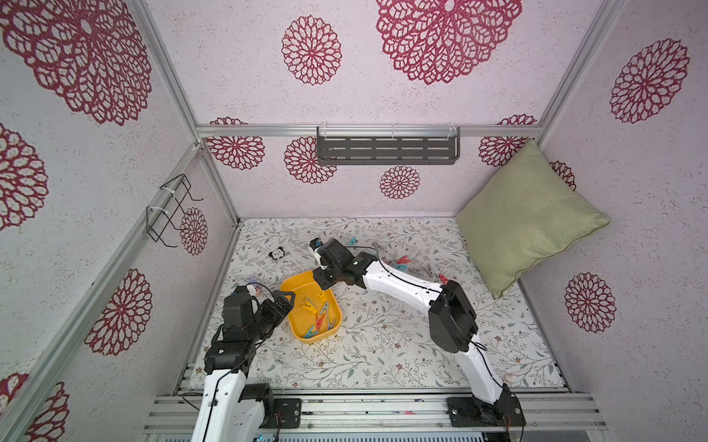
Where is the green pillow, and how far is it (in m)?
(528, 212), 0.865 m
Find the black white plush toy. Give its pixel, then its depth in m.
(276, 254), 1.090 m
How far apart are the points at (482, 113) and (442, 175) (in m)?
0.265
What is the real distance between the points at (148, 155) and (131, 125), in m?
0.082
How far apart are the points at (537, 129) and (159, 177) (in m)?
1.229
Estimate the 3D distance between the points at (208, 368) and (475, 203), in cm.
108.3
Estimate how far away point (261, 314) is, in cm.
68.7
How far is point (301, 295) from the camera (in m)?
0.998
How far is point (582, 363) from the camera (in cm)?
82.2
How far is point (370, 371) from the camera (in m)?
0.828
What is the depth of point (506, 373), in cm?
82.7
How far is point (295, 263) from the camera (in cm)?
109.1
